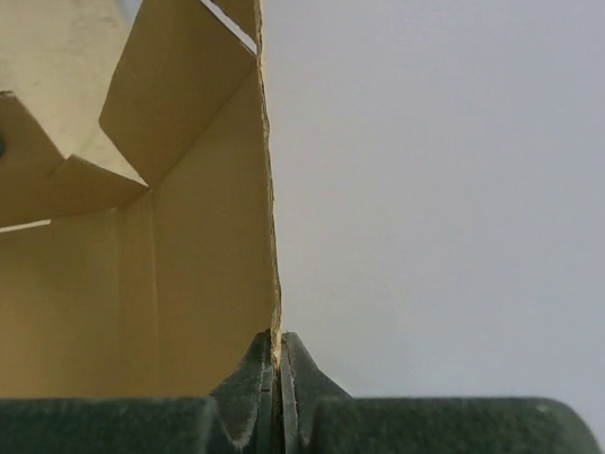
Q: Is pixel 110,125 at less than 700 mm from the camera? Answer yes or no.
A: Yes
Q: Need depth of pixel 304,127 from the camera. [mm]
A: 692 mm
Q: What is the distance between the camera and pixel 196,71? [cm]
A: 24.3 cm
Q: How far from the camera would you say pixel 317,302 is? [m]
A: 0.716 m
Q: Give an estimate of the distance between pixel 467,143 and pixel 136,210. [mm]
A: 389 mm
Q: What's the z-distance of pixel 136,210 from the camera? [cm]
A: 38.3 cm
